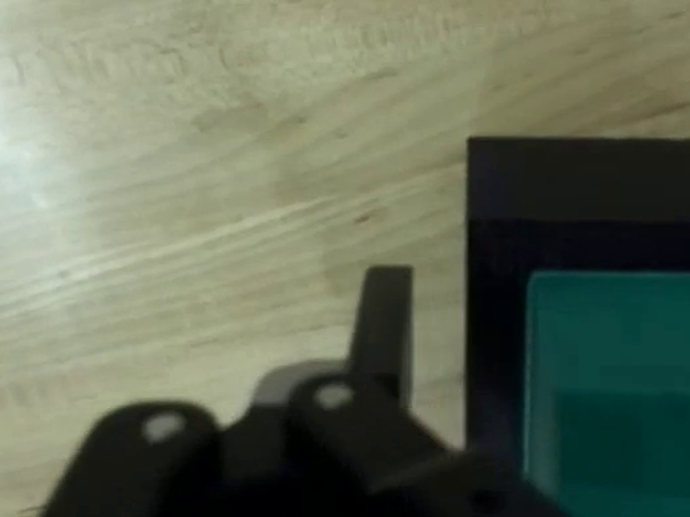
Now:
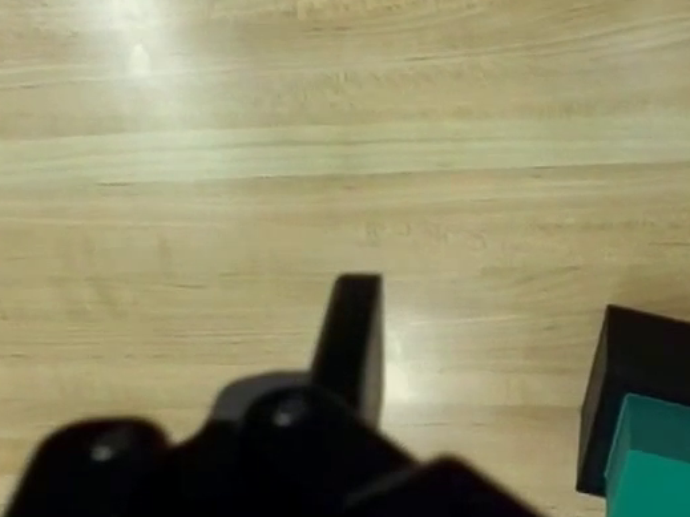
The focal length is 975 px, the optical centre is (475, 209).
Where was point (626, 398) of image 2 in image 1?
[534, 285]
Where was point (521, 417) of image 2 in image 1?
hidden
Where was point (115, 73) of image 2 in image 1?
out of view
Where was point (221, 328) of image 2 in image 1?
out of view
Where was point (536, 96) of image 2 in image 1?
out of view
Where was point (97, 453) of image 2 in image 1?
on the gripper
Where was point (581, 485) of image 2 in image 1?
out of view
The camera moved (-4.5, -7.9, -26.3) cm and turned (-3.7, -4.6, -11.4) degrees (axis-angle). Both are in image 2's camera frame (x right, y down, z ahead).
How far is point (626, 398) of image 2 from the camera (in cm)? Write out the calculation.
Same point in image 1: (534, 285)
Lens distortion: small
Corrected for the turn = (534, 285) rotated by (3.7, 4.6, 11.4) degrees = (602, 241)
Shift in y = 241 − 398 = -157 px
Pixels from centre = 241 − 209 = 32 px
Depth = (focal length × move down − pixels from centre × move ahead) / shift = (975 × (-7.9) − 32 × (-26.3)) / (-157) = (-7702.5 − (-841.6)) / (-157) = -6860.9 / (-157) = 43.7 cm
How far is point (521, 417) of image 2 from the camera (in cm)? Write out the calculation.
Same point in image 1: hidden, so can't triangulate
Depth ≈ 52.7 cm
